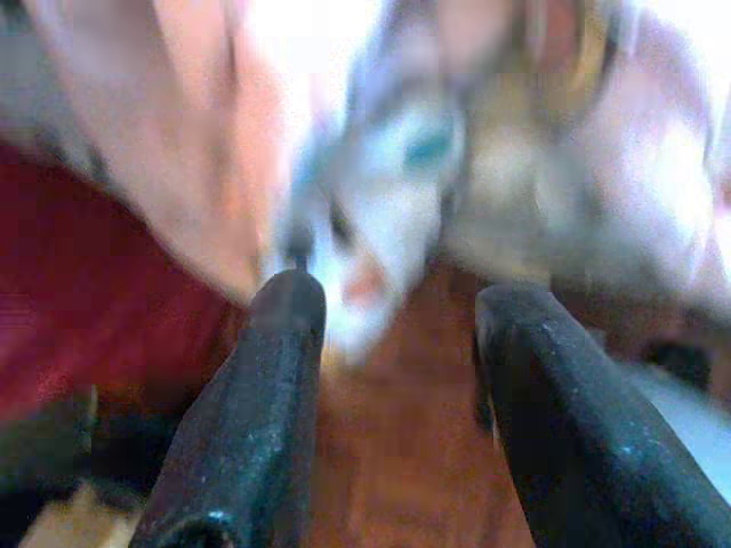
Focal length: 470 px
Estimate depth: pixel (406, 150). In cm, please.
roughly 19.9 centimeters

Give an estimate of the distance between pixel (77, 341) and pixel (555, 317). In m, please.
roughly 0.450 meters

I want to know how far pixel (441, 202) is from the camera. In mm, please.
roughly 236 millimeters

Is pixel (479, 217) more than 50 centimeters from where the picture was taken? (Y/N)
N

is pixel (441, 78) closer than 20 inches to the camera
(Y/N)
Y

